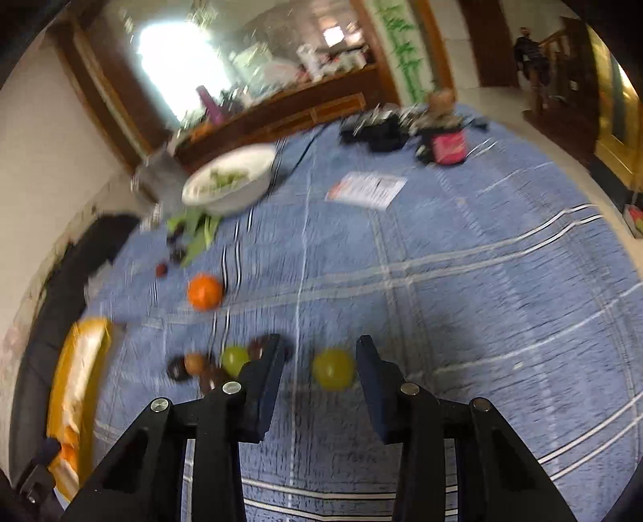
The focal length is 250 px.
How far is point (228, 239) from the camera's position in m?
0.296

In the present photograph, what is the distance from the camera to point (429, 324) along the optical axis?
0.469 ft

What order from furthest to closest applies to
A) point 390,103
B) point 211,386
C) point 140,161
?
point 140,161 > point 390,103 > point 211,386

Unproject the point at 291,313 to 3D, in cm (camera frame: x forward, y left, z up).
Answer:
(19.0, 2.1, -2.8)

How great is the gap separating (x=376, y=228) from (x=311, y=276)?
0.073 m

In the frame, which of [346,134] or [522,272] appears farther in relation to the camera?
[346,134]

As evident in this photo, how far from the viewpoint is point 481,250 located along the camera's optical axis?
0.516 ft

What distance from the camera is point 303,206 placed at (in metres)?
0.281

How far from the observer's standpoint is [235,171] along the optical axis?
1.153 ft

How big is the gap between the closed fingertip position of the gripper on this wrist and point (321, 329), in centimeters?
4.2

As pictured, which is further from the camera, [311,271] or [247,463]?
[311,271]

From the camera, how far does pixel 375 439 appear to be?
11.2cm

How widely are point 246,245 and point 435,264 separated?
199 millimetres

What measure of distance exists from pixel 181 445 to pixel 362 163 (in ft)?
1.113

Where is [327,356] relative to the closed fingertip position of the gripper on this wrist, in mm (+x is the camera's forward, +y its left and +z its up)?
(6, -4, -9)

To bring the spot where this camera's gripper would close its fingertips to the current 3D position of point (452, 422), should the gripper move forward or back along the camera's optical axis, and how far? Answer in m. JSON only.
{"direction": "back", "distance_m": 0.073}

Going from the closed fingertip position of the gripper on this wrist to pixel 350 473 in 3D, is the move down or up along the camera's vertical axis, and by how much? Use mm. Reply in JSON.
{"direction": "down", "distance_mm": 71}

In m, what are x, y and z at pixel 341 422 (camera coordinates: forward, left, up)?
(0.125, -0.014, -0.084)

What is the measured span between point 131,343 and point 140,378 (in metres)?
0.051

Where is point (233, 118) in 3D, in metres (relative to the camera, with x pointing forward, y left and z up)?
(0.842, 0.355, 0.670)

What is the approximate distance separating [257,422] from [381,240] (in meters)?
0.172

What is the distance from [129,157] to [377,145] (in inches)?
61.61

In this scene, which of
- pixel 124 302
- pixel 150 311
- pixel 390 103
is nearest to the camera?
pixel 150 311

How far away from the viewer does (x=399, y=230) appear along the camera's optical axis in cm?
20.2

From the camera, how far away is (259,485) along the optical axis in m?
0.110

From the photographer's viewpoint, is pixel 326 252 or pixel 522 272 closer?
pixel 522 272

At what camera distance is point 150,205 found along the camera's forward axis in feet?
4.637
